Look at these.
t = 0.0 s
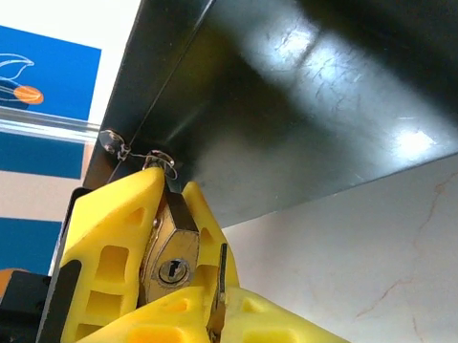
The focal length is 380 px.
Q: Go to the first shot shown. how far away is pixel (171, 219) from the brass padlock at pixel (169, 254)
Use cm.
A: 1.0 cm.
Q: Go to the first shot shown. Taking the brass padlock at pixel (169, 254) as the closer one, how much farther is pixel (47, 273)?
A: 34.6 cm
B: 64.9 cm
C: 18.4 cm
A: B
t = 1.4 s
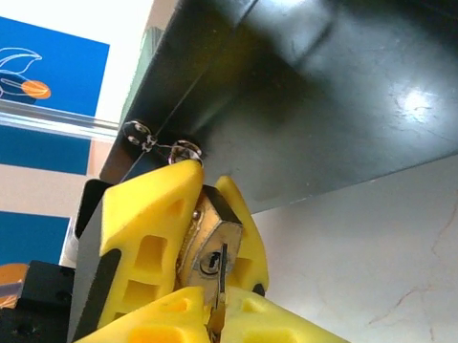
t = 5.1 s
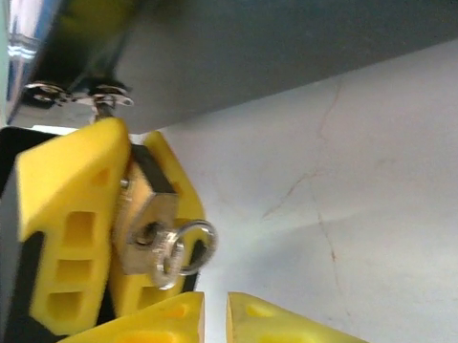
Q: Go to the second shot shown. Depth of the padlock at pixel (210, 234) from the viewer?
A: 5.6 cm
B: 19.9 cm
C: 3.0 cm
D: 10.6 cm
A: D
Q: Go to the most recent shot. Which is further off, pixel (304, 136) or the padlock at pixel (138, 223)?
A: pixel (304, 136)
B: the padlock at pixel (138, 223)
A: A
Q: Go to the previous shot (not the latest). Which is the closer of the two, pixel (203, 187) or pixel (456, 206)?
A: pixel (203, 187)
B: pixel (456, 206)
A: A
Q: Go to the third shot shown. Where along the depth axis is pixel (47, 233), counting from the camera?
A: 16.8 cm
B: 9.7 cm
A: B
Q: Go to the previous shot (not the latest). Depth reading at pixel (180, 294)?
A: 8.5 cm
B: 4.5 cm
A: A
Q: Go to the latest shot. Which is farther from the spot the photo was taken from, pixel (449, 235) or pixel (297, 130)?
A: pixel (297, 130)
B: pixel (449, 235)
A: A
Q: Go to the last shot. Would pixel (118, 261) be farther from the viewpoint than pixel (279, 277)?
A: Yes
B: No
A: B
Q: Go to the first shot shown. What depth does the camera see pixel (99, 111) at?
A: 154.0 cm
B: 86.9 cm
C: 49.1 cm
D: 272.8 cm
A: B
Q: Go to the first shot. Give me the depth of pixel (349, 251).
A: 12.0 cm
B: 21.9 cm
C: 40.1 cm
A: B
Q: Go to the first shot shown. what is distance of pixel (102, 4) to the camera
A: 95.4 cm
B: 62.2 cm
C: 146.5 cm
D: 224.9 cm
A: B
